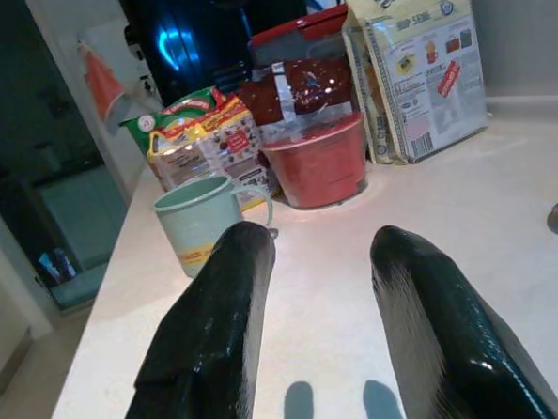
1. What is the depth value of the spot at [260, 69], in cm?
about 54.3 centimetres
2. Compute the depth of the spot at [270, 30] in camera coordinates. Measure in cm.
about 57.2 centimetres
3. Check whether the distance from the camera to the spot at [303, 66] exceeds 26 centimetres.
yes
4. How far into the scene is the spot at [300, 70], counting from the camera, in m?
about 0.509 metres
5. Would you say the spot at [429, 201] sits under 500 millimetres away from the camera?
yes
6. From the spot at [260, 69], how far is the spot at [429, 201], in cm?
about 30.9 centimetres
